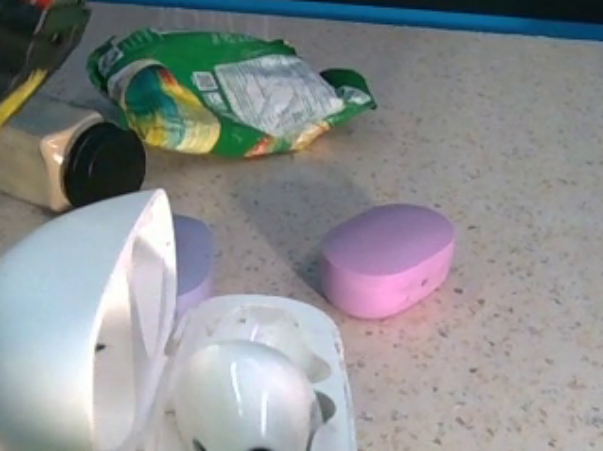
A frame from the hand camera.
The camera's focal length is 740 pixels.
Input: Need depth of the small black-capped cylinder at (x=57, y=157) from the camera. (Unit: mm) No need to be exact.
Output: 328 mm
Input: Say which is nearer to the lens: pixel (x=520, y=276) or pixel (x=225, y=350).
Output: pixel (x=225, y=350)
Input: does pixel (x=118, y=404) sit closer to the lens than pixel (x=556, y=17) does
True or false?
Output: true
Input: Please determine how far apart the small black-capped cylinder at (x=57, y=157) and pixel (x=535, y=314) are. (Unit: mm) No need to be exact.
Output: 215 mm
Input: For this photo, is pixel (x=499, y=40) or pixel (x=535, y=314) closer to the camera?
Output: pixel (x=535, y=314)
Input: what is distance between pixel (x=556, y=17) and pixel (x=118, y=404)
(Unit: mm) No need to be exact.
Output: 649 mm
